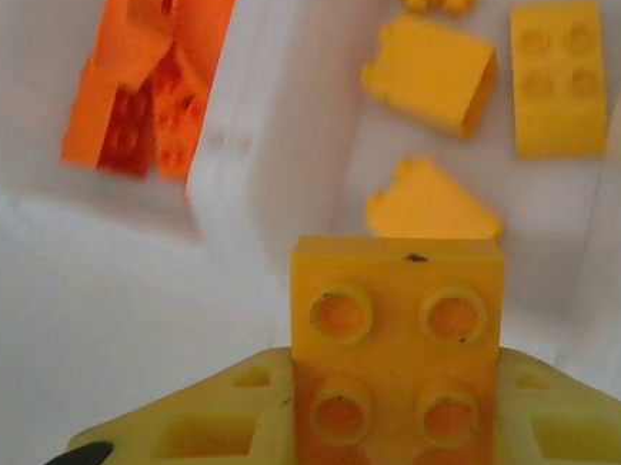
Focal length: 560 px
Q1. Pulling a blind down over this picture from the top, which disappears first: the yellow brick at 394,315 or the yellow lego at 556,34?
A1. the yellow lego

Q2. If someone said the yellow lego at 556,34 is farther from the camera than the yellow brick at 394,315, would they be right or wrong?
A2. right

Q3. For a person standing opposite the camera and facing it, which side of the yellow lego at 556,34 is the yellow brick at 394,315 on from their point of view, right or left?
A3. right

Q4. Coming at the yellow brick at 394,315 from the same side as the yellow lego at 556,34: is that the left or right in the camera image?
A4. right

